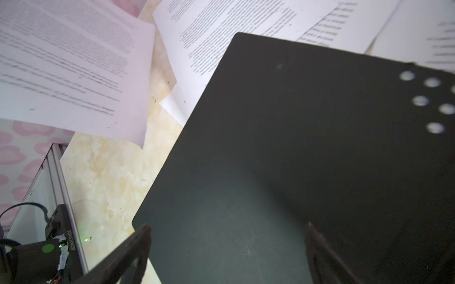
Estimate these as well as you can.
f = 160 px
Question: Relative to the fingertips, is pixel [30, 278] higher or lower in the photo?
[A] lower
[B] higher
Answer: [A] lower

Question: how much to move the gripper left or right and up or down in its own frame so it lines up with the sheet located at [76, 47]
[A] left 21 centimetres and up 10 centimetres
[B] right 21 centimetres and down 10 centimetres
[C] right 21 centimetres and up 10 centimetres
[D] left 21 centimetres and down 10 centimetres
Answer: [A] left 21 centimetres and up 10 centimetres

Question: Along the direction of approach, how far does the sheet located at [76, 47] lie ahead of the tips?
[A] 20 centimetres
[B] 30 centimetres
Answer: [A] 20 centimetres

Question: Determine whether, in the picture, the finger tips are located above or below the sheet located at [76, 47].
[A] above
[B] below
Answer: [B] below

